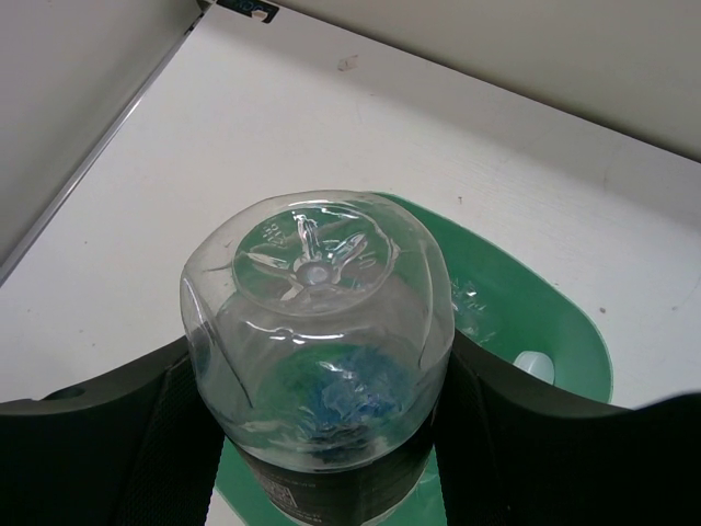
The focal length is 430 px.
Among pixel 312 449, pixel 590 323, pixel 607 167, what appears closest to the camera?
pixel 312 449

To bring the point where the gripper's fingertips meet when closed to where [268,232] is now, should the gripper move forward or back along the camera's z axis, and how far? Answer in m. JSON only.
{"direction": "back", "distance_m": 0.019}

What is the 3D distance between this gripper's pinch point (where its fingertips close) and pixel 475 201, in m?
0.42

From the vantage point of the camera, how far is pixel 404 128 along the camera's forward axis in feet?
1.88

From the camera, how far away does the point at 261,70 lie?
0.63m

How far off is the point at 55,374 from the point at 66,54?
1.453ft

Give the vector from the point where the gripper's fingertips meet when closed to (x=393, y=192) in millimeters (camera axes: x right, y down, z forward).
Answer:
(61, -115, 399)

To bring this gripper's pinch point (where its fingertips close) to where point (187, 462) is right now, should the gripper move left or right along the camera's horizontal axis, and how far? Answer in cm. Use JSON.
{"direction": "left", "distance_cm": 3.2}

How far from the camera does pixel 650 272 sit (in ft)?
1.57

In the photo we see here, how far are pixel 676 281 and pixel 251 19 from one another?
2.244 feet

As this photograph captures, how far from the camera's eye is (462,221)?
52.5 centimetres

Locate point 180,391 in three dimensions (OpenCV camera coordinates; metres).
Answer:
(-0.038, 0.027, 0.095)

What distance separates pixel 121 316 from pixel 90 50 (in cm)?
39.6

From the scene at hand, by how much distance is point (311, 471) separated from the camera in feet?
0.30

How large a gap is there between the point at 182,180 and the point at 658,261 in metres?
0.61

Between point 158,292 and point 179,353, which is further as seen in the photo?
point 158,292

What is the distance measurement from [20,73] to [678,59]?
0.77 metres

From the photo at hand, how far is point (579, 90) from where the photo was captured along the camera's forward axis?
1.646 ft

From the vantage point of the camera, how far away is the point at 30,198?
659mm

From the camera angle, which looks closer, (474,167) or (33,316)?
(474,167)

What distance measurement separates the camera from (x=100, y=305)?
0.57m

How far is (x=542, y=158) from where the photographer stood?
53.1 cm

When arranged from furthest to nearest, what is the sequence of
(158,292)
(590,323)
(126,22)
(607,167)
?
(126,22) → (158,292) → (607,167) → (590,323)

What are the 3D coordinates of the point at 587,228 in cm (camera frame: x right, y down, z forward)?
(27.8, -4.8, 50.1)

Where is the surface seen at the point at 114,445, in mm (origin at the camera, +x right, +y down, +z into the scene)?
(-39, 29, 69)

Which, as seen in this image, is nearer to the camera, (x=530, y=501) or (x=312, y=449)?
(x=530, y=501)
